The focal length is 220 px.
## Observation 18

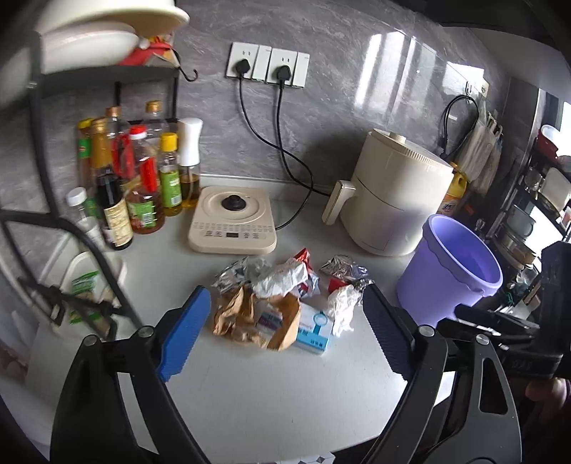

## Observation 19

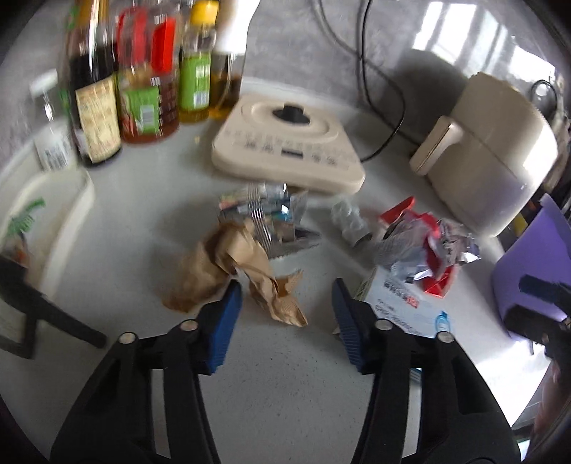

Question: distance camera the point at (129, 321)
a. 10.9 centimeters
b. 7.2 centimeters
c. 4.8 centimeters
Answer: a

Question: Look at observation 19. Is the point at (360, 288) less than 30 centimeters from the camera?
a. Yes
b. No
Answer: a

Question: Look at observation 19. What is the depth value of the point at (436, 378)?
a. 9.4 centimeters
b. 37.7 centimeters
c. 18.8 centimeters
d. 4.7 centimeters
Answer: d

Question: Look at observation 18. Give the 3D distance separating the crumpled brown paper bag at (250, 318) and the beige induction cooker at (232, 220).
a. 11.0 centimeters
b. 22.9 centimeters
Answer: b

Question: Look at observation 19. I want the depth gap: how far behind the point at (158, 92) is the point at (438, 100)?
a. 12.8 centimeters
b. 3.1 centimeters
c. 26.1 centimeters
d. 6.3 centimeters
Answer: a

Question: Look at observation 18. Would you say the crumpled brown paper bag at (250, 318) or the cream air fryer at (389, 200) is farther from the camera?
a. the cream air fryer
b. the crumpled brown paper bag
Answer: a

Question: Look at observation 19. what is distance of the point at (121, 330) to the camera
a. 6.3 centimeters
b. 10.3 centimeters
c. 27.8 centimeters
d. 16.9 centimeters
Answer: b

